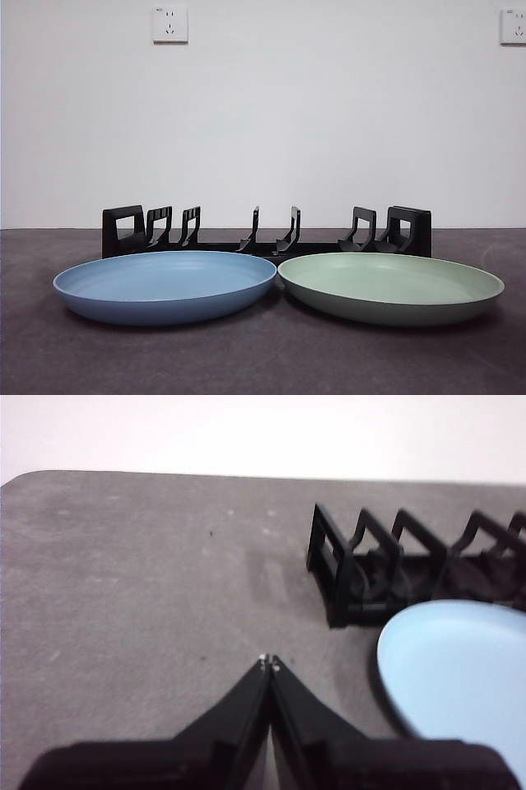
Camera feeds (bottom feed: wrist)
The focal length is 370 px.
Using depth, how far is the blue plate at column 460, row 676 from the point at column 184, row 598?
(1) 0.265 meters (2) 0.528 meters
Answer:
1
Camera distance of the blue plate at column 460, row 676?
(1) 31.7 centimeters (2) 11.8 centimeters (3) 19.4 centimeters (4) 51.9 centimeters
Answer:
1
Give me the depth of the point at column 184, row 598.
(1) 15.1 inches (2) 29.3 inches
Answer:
1
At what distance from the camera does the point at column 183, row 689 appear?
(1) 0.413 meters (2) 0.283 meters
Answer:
2
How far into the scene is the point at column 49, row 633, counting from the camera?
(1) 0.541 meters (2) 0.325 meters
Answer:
2
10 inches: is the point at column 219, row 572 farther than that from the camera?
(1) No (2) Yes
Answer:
2
